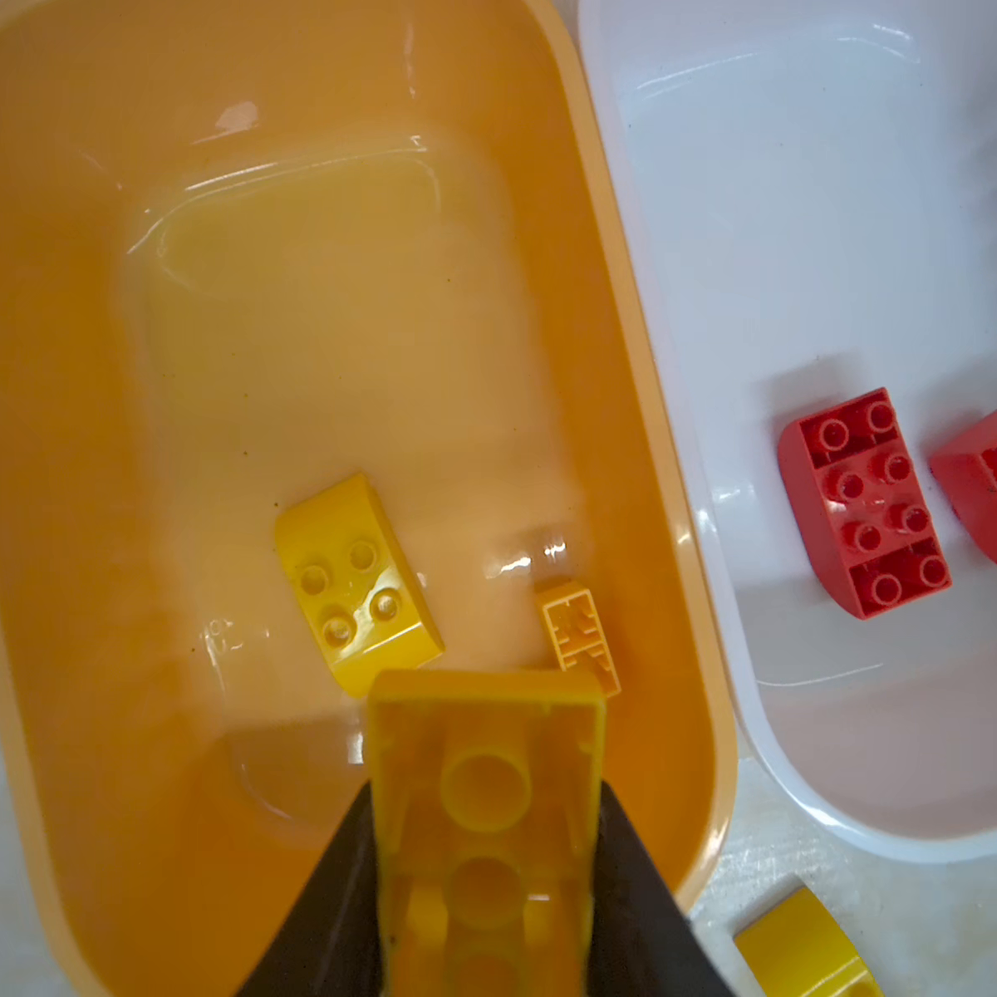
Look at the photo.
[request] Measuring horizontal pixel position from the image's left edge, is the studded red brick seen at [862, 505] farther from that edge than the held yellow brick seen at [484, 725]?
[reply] yes
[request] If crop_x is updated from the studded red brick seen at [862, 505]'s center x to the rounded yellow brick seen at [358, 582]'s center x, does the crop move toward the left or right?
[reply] left
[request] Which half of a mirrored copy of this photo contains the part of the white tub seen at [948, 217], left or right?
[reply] left
